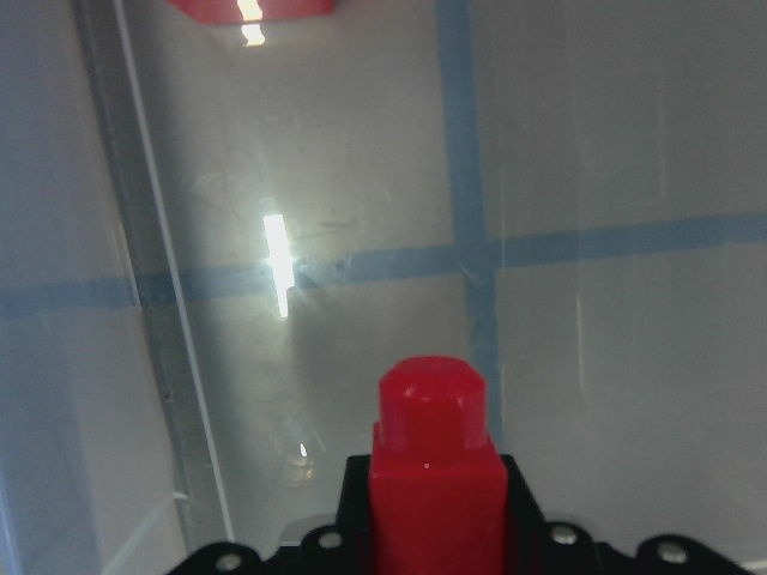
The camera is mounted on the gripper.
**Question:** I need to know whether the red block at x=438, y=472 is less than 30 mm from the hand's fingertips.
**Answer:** no

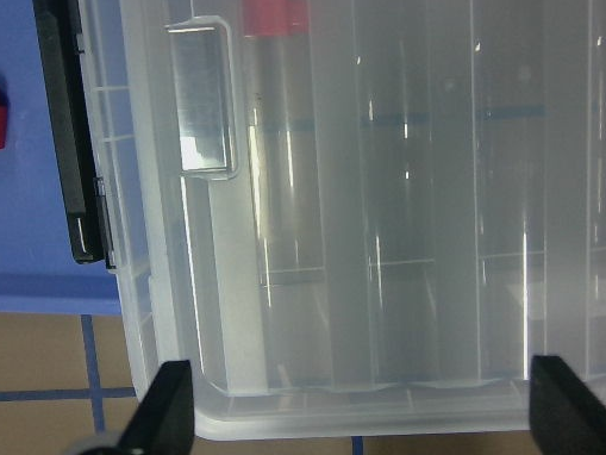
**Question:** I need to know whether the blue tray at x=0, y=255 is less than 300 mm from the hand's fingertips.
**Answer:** no

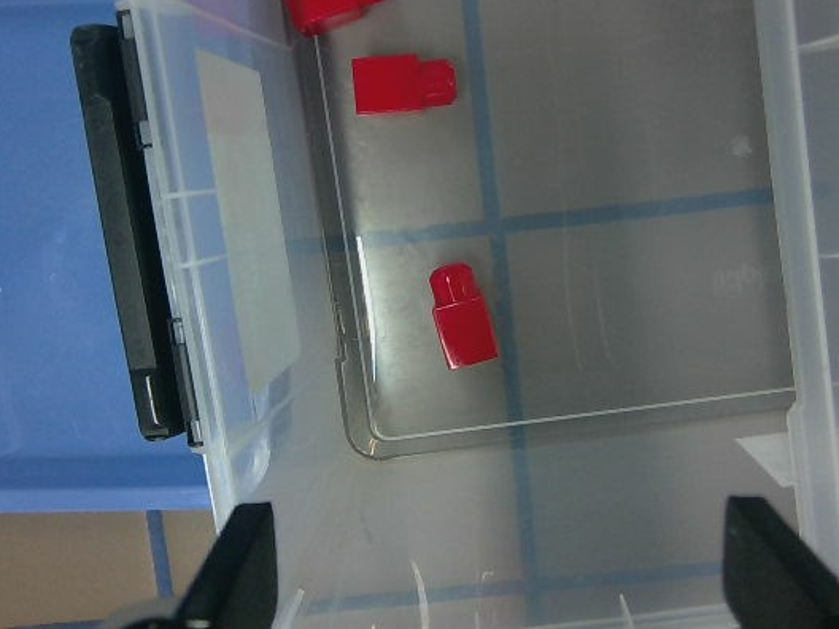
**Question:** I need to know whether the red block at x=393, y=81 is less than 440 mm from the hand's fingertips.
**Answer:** yes

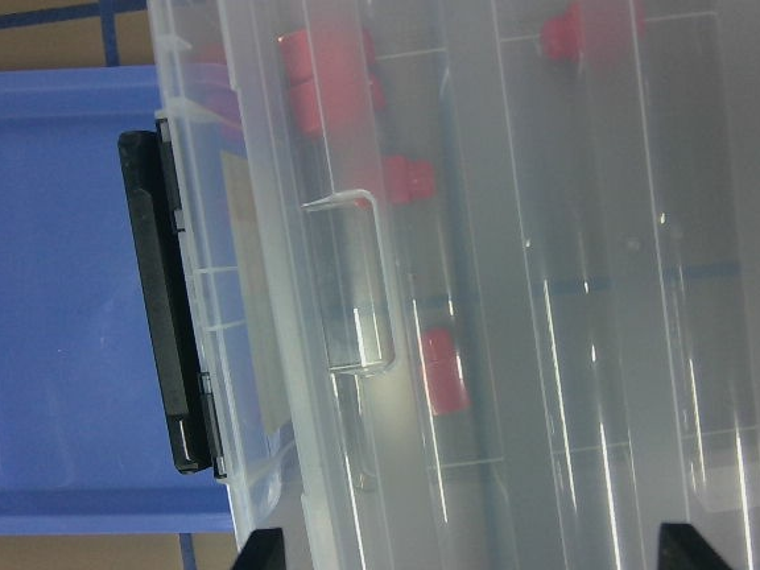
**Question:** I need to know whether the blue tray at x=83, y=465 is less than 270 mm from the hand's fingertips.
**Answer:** no

